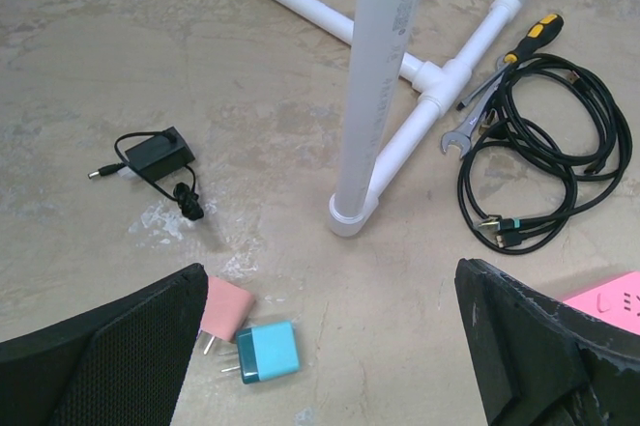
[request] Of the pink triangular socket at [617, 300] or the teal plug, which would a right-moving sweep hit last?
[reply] The pink triangular socket
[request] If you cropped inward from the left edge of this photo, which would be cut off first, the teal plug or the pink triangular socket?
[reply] The teal plug
